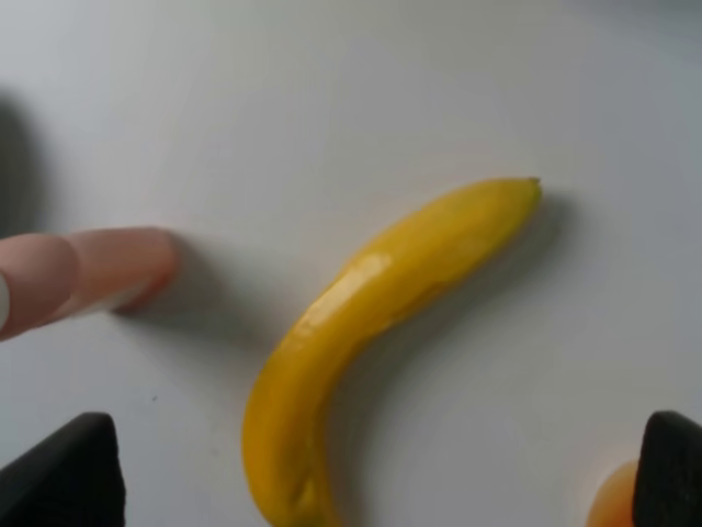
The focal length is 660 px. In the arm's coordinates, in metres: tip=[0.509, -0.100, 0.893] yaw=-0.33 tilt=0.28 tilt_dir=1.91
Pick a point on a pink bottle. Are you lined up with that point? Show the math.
Pink bottle: at (87, 276)
Where the gripper would land: (425, 282)
Offset right in the picture ≈ -0.120 m
Offset up in the picture ≈ 0.007 m
Picture right, in the arm's axes = (cos(yaw), sin(yaw)) = (cos(-0.33), sin(-0.33)) = (0.946, -0.324)
Picture up, in the arm's axes = (-sin(yaw), cos(yaw)) = (0.324, 0.946)
Move = offset right · picture right + offset up · picture up = -0.120 · (0.946, -0.324) + 0.007 · (0.324, 0.946) = (-0.111, 0.046) m
New position = tip + move = (0.509, -0.100) + (-0.111, 0.046) = (0.398, -0.054) m
Distance to move = √((-0.111)² + 0.046²) = 0.120 m
Lined up (within 0.02 m)? 0.120 ≥ 0.02, so no
